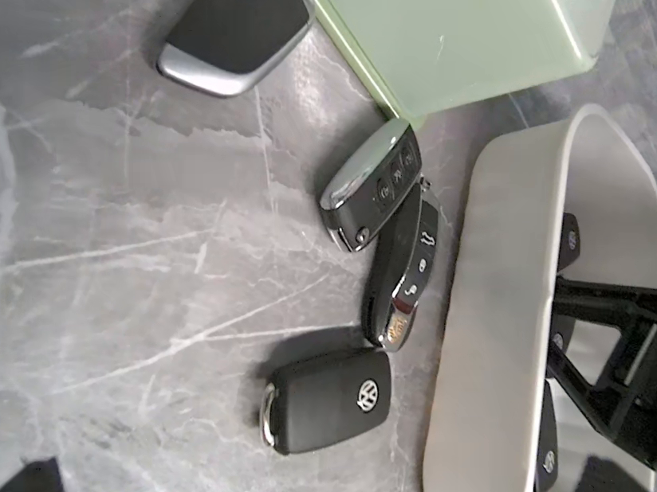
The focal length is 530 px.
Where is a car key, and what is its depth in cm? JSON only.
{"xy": [327, 395], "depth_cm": 22.1}
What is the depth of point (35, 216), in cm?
16.4
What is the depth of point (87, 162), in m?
0.175
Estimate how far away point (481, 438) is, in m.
0.249
